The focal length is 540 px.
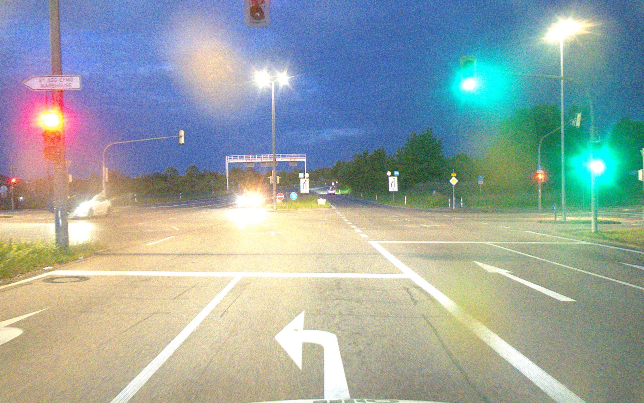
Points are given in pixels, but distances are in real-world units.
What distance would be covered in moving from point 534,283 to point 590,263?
149 inches

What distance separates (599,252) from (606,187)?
141 feet

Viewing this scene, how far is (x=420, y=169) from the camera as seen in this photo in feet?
243

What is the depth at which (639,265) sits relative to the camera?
1220cm

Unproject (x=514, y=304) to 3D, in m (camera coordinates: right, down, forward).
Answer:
(2.70, 1.46, 7.80)

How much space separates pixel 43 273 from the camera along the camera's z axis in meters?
10.6

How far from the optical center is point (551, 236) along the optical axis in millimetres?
20368

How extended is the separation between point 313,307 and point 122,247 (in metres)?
9.99

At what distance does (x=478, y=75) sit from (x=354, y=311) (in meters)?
16.0

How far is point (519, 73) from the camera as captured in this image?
69.7 ft

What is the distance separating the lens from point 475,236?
66.2 ft

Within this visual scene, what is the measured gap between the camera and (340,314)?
23.2 ft

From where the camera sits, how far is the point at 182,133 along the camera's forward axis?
48066mm

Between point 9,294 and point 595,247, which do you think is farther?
point 595,247

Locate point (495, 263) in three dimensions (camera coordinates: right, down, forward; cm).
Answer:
(387, 142, 1246)

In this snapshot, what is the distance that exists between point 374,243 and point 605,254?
654 centimetres

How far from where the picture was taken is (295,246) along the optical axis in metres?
16.4

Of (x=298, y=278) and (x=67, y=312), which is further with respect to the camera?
(x=298, y=278)

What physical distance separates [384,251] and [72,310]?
9226 millimetres

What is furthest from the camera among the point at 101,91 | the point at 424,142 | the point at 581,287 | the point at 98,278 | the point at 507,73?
the point at 424,142

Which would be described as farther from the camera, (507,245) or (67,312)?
(507,245)

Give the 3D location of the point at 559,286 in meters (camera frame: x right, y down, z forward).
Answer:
(4.02, 1.46, 9.36)

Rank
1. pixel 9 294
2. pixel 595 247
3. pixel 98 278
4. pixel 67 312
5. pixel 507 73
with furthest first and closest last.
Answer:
pixel 507 73 → pixel 595 247 → pixel 98 278 → pixel 9 294 → pixel 67 312
